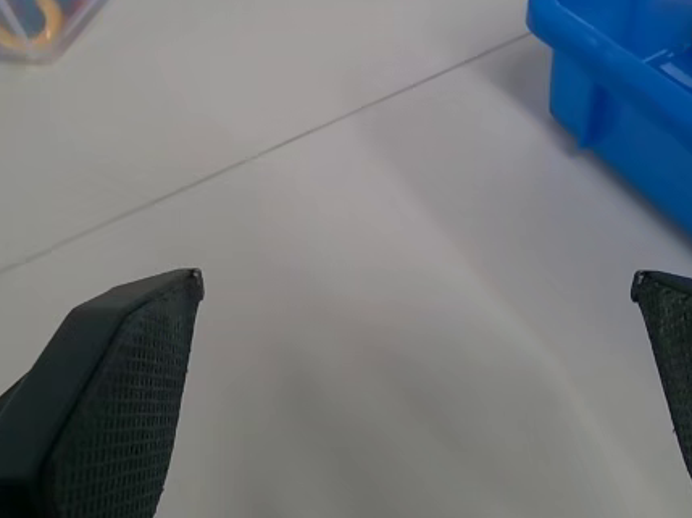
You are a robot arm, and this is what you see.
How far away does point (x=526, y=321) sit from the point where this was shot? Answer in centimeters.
20.8 cm.
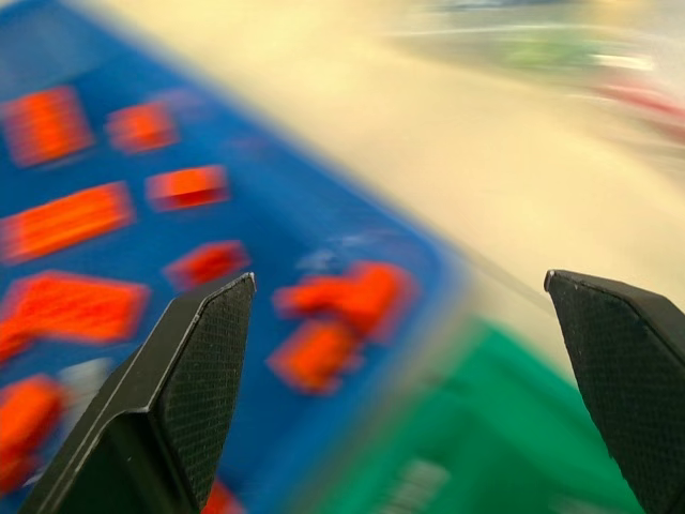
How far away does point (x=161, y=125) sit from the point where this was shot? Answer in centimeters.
28.3 cm.
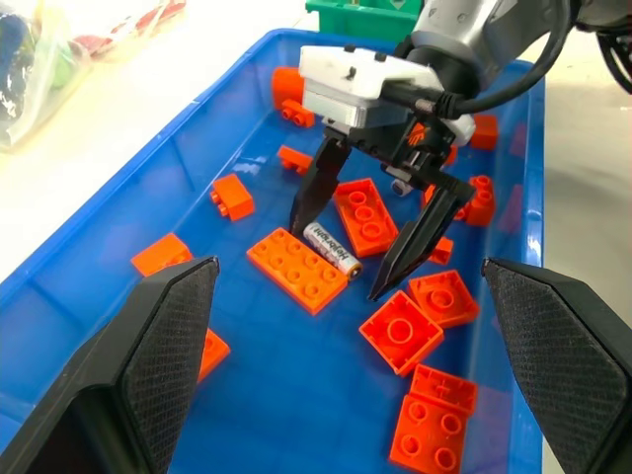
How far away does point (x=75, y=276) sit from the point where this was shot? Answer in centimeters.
19.1 cm.
